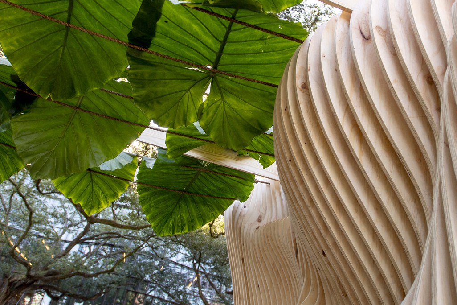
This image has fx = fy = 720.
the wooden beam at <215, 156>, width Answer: approx. 8.5 centimeters
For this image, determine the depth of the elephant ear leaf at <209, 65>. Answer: approx. 282.7 centimeters
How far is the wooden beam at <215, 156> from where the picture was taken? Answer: approx. 357.4 centimeters
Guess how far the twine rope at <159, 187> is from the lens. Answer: approx. 382.7 centimeters
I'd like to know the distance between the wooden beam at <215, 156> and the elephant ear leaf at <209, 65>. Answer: approx. 83.9 centimeters
